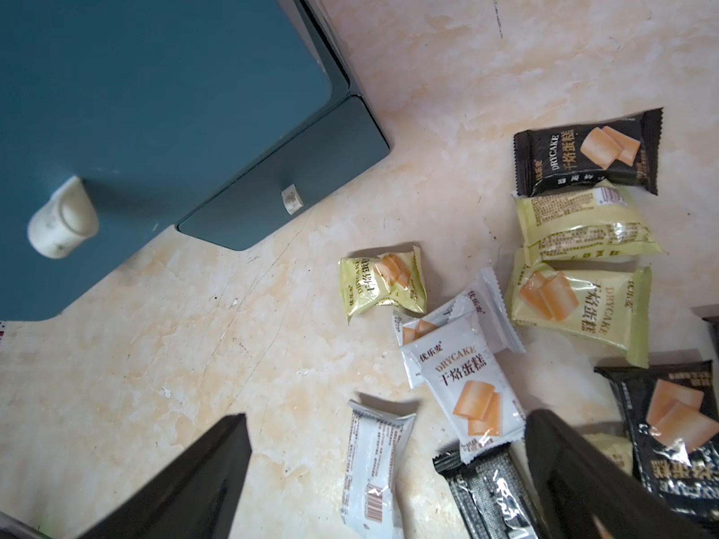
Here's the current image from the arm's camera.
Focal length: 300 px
* **the surface at (148,396) → the surface at (383,183) length:** 0.334 m
* **the surface at (383,183) depth estimate:** 0.280 m
* **estimated 3D distance, the surface at (394,332) to the surface at (178,269):** 0.286 m
* **farther one between the surface at (527,191) and the surface at (452,204):** The surface at (452,204)
* **the surface at (702,311) observed depth:** 0.162 m
